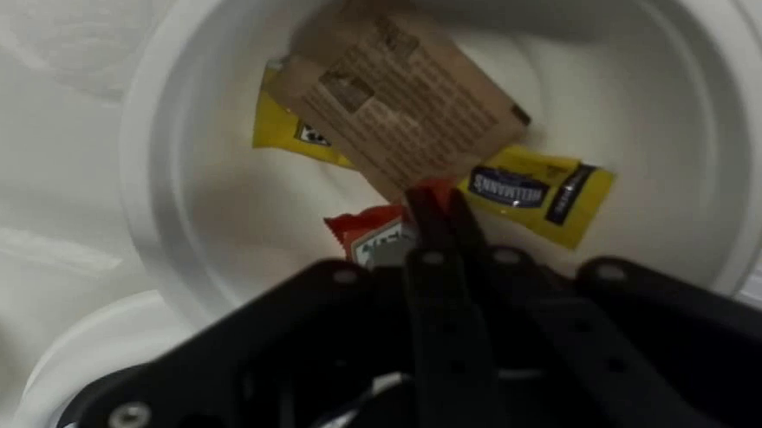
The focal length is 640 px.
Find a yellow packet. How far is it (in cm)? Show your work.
Location: (543, 191)
Opposite edges: (485, 162), (596, 213)
Span in pixels = √((596 - 485)² + (213 - 162)²) = 122 px
Real span ≈ 3.7 cm
Distance from the camera = focal length · real span / span in pixels = 640 · 3.7 / 122 = 19.4 cm
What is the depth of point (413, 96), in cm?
18.3
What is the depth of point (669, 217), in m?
0.168
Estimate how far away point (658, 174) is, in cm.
17.2
